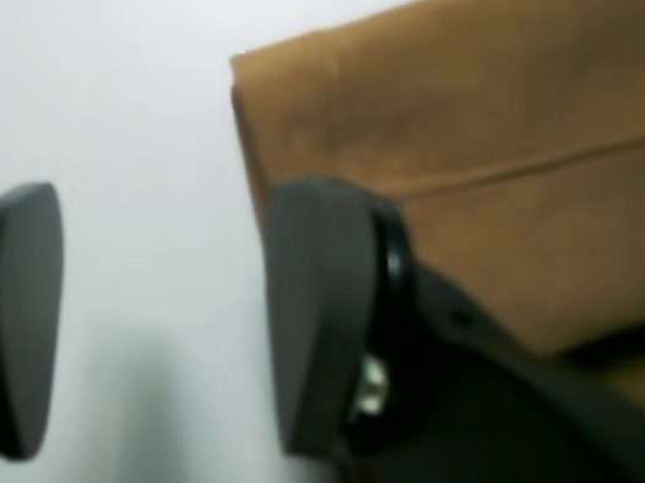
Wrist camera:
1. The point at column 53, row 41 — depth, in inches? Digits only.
6.1
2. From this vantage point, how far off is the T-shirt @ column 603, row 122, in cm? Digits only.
15.6
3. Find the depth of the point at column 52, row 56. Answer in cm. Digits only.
15.6
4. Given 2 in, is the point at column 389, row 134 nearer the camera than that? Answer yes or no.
no
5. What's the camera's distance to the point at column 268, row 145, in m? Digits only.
0.148
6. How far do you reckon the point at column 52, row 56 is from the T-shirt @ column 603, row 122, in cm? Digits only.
12.6
